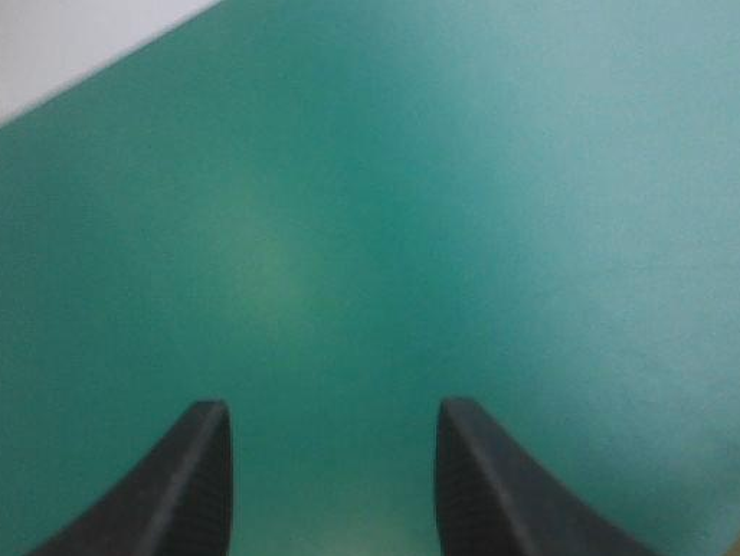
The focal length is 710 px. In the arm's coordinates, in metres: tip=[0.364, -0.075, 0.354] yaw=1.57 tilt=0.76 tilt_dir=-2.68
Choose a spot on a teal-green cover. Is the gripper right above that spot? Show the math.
Teal-green cover: at (449, 170)
Spot straight below the gripper: (551, 465)
Offset right in the image ≈ -0.039 m
Offset up in the image ≈ 0.173 m
Image right, in the arm's axes = (cos(yaw), sin(yaw)) = (cos(1.57), sin(1.57)) = (0.001, 1.000)
Image up, in the arm's axes = (-sin(yaw), cos(yaw)) = (-1.000, 0.001)
Move = offset right × image right + offset up × image up = -0.039 × (0.001, 1.000) + 0.173 × (-1.000, 0.001) = (-0.173, -0.039) m
Goal = tip + move = (0.364, -0.075) + (-0.173, -0.039) = (0.191, -0.114) m
Distance to move = √((-0.173)² + (-0.039)²) = 0.177 m
Lined up (within 0.02 m)? 0.177 ≥ 0.02, so no
